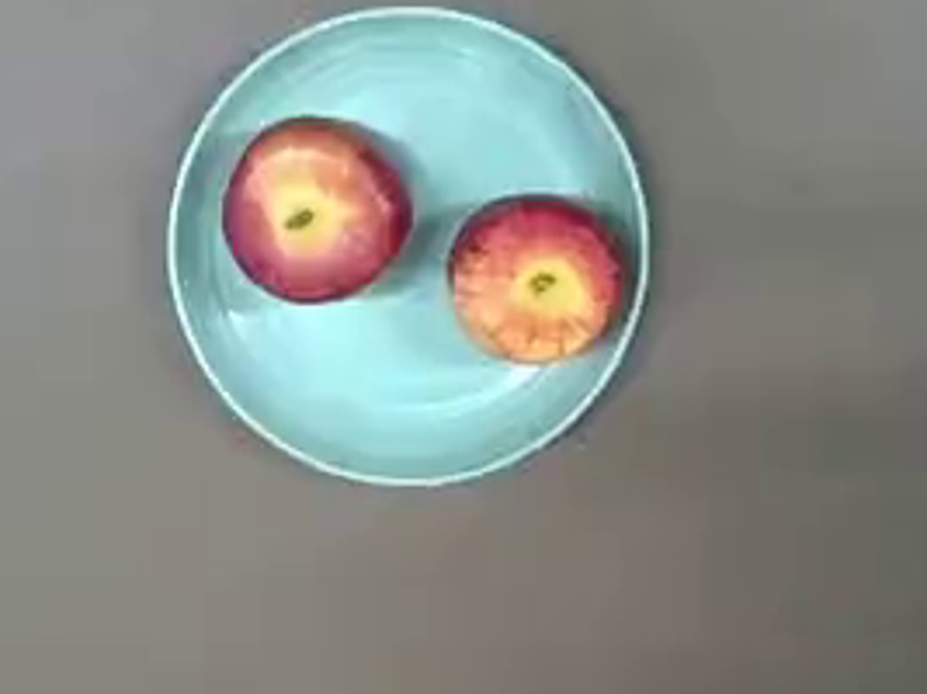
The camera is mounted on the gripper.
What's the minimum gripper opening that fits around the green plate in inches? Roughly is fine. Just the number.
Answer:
8
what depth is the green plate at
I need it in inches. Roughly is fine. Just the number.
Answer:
23
